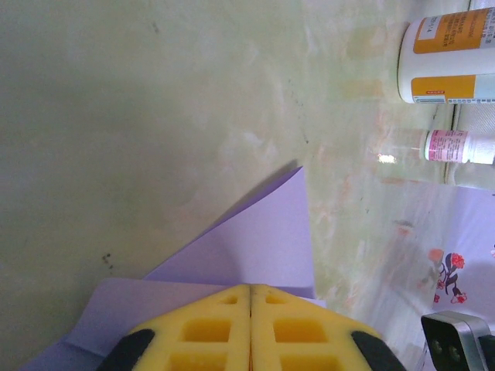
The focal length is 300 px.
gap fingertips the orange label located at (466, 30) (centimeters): 17.1
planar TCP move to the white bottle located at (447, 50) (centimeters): 10.5 to the right, 5.7 up
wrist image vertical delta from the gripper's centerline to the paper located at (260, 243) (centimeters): 0.7 up
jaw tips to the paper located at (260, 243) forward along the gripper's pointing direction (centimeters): 0.9
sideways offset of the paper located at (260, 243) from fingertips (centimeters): 0.3 to the right
